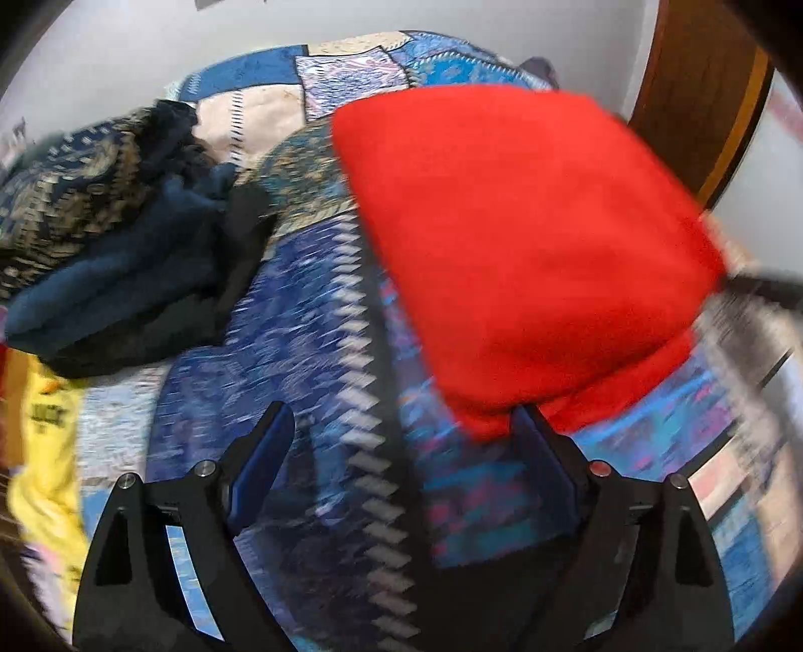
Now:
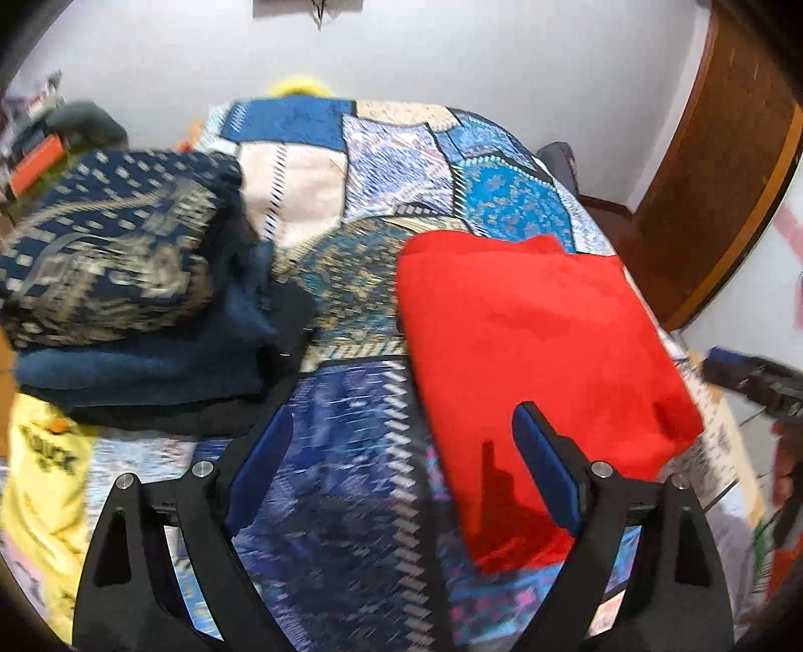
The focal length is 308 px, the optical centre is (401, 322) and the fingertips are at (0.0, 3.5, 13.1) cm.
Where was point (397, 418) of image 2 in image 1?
[347, 262]
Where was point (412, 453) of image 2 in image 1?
[365, 294]
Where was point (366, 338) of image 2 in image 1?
[320, 206]
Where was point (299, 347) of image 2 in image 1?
[256, 236]
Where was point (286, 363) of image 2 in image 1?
[240, 249]
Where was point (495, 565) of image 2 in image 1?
[490, 428]
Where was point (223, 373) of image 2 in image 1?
[173, 265]
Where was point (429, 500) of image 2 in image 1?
[388, 346]
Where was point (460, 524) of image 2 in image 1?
[433, 371]
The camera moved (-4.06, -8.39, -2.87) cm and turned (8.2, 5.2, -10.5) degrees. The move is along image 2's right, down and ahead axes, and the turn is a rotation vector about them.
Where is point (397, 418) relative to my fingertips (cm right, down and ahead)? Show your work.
Match in image 1: (347, 262)
Lens distortion: small
Without the rotation = (347, 262) rotated by (-8.2, -5.2, 10.5) degrees = (327, 295)
Disparity in y = 295 - 418 = -123 px
Pixels from centre = 295 - 322 = -27 px
Depth = (focal length * move down - pixels from centre * move ahead) / disparity = (308 * (-8.39) - (-27) * (-2.87)) / (-123) = (-2584.12 - 77.49) / (-123) = -2661.61 / (-123) = 21.6 cm
Right of the camera: about -0.3 cm
Down from the camera: about 6.9 cm
From the fingertips = (right, down, depth) - fingertips = (-0.3, 6.9, 21.6) - (0.0, 3.5, 13.1) = (-0.3, 3.4, 8.5) cm
Between the fingers? no
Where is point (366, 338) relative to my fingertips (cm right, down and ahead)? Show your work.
Match in image 1: (320, 206)
Lens distortion: too large to triangulate
Depth: about 25.7 cm
Right of the camera = (x - centre x) * depth / focal length = (366 - 401) * 25.7 / 308 = -2.9 cm
Down from the camera = (y - centre y) * depth / focal length = (338 - 322) * 25.7 / 308 = 1.3 cm
From the fingertips = (right, down, depth) - fingertips = (-2.9, 1.3, 25.7) - (0.0, 3.5, 13.1) = (-2.9, -2.2, 12.6) cm
Between the fingers? no
